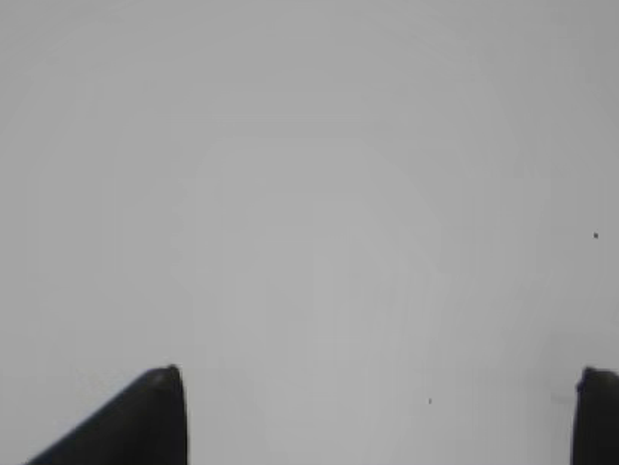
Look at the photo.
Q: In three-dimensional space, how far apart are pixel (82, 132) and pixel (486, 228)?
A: approximately 21.3 cm
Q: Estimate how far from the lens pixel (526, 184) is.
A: approximately 35.2 cm
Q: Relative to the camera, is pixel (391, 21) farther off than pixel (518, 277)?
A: yes
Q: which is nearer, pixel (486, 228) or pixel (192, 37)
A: pixel (486, 228)
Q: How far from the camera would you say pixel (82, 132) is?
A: approximately 39.0 cm
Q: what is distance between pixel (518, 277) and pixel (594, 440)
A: approximately 23.5 cm
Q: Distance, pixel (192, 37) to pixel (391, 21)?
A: approximately 11.0 cm
